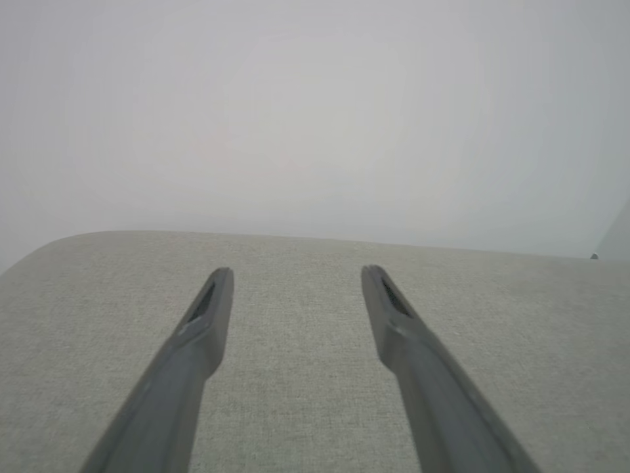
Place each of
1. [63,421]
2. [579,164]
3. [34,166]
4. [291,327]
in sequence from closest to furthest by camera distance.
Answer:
[63,421], [291,327], [34,166], [579,164]

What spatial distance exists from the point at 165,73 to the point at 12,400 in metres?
0.414

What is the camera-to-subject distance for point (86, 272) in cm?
32.6

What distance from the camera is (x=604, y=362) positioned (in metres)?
0.278

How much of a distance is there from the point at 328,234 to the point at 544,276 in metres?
0.326

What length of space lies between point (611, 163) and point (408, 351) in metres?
0.807

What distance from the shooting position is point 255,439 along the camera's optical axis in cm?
19.7

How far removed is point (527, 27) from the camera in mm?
481

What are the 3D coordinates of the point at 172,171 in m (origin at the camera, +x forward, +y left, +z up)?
(0.501, 0.228, 0.105)

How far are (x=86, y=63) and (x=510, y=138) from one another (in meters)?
0.678

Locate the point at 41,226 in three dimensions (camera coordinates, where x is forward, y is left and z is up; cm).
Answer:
(51.5, 46.6, 1.6)

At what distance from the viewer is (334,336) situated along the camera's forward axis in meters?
0.274

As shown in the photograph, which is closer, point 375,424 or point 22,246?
point 375,424

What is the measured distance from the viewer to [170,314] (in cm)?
27.9

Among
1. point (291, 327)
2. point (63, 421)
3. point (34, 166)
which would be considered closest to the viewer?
point (63, 421)

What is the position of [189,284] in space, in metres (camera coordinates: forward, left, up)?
(0.319, 0.126, -0.048)

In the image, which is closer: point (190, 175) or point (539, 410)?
point (539, 410)

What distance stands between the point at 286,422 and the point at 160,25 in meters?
0.481

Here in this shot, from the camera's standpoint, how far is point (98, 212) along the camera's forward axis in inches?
20.33

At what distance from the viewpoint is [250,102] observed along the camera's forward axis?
472mm

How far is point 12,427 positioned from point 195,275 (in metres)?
0.179

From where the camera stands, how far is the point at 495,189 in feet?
2.012

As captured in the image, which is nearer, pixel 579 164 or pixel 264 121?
pixel 264 121
